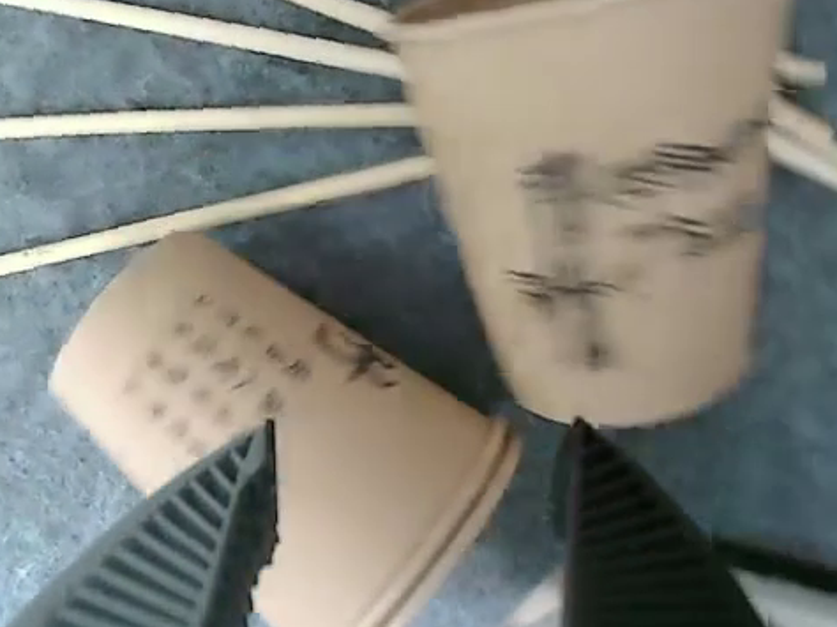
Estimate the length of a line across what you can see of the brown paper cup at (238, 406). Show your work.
Actual span ≈ 10.1 cm
Edges: (106, 291), (441, 582)
Span in the image = √((441 - 106)² + (582 - 291)²) = 444 px
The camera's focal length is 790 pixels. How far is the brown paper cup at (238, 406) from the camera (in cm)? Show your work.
Distance from the camera = focal length × actual span / span in the image = 790 × 10.1 / 444 = 18.0 cm
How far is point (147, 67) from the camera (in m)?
0.212
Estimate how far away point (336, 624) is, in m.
0.154
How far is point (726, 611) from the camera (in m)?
0.086
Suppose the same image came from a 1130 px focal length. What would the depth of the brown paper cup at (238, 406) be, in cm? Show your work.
Distance from the camera = focal length × actual span / span in the image = 1130 × 10.1 / 444 = 25.7 cm
